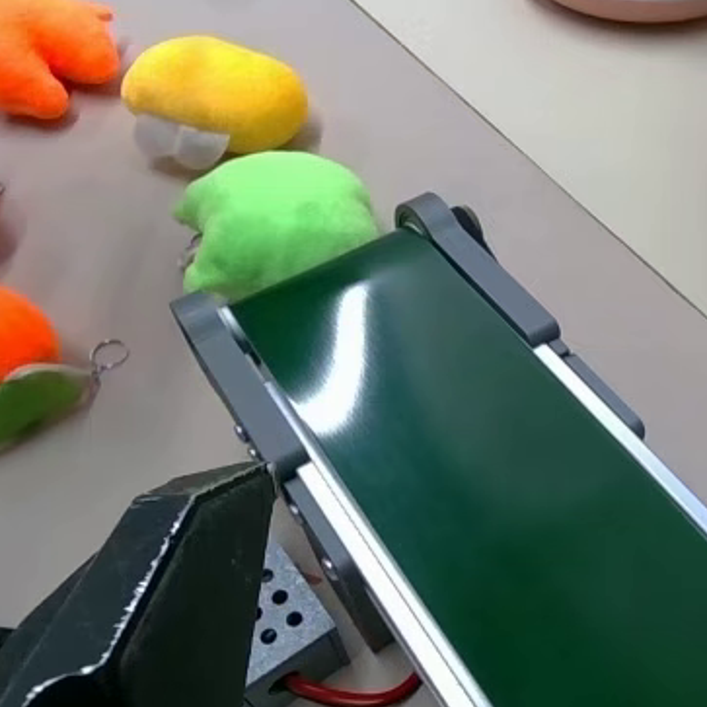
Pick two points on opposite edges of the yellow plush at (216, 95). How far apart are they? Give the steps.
True size: about 9.0 cm
Edges: (137, 116), (297, 74)
Apparent size = sqrt((297 - 137)^2 + (116 - 74)^2) = 165 px
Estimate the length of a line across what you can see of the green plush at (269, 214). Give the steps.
True size: about 8.1 cm
Edges: (199, 247), (355, 176)
Apparent size = sqrt((355 - 199)^2 + (247 - 176)^2) = 171 px
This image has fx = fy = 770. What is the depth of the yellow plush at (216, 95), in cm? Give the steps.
Depth = focal length * true size / apparent size = 770 * 9.0 / 165 = 42.0 cm
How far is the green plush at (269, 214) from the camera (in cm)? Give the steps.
Depth = focal length * true size / apparent size = 770 * 8.1 / 171 = 36.5 cm
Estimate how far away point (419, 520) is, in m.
0.227
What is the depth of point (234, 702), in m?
0.085
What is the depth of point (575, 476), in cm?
23.4
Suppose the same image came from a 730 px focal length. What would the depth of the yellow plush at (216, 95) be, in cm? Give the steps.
Depth = focal length * true size / apparent size = 730 * 9.0 / 165 = 39.8 cm
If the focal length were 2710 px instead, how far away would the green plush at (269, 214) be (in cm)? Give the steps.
Depth = focal length * true size / apparent size = 2710 * 8.1 / 171 = 128.4 cm
